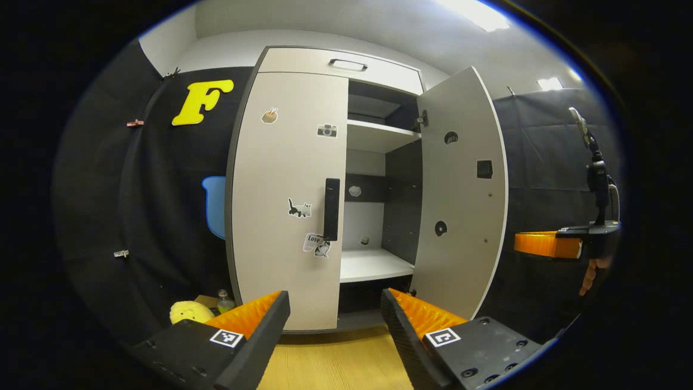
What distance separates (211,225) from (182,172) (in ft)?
1.027

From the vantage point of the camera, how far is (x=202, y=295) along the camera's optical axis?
0.641 meters

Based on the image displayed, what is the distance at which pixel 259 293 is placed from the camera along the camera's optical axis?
1.249ft

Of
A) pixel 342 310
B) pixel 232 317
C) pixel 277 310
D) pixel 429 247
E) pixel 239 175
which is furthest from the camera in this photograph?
pixel 342 310

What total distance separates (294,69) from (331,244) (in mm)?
542

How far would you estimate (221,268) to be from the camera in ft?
2.263

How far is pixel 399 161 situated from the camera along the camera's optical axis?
667 mm

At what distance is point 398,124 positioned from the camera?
65.3 centimetres

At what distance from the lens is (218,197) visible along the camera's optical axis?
69.0 cm

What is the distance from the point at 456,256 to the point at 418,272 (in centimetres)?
16.6

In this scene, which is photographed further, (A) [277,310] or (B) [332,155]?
(B) [332,155]

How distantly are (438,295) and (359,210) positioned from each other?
47.9cm

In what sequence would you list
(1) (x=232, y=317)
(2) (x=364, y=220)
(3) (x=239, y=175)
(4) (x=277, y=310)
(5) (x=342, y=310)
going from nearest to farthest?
(1) (x=232, y=317) < (4) (x=277, y=310) < (3) (x=239, y=175) < (5) (x=342, y=310) < (2) (x=364, y=220)

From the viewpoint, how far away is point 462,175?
0.366m

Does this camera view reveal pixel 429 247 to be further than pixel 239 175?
Yes

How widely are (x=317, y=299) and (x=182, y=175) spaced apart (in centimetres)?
80.0

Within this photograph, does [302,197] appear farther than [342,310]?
No

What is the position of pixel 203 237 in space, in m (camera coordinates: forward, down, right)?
(0.662, 0.210, -0.636)

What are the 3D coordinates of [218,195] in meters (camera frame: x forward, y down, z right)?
(0.689, -0.006, -0.546)

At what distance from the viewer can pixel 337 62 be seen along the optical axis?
449 mm

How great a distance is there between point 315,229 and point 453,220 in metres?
0.318

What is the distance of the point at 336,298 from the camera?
0.440 metres

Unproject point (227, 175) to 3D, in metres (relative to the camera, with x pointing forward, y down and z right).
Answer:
(0.364, -0.051, -0.262)
